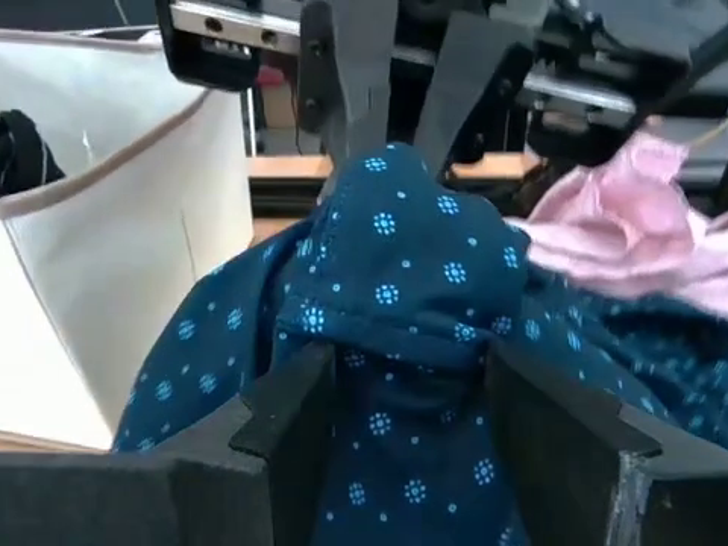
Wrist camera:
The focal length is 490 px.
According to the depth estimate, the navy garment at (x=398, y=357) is 0.102 meters from the camera.
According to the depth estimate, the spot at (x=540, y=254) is 0.366 meters from the camera.
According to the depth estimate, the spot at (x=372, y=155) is 0.121 meters from the camera.
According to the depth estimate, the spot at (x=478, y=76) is 0.156 meters from the camera.
